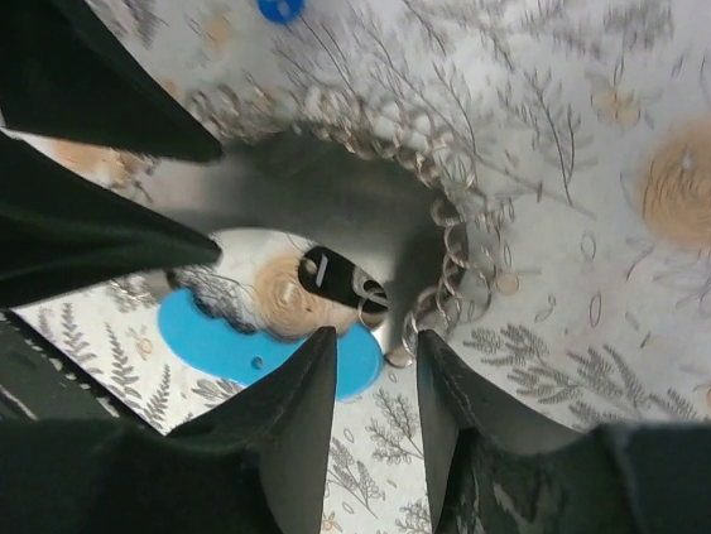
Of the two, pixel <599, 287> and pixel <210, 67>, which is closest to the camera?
pixel <599, 287>
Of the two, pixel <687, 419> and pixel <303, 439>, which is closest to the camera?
pixel <303, 439>
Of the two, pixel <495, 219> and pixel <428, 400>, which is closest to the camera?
pixel <428, 400>
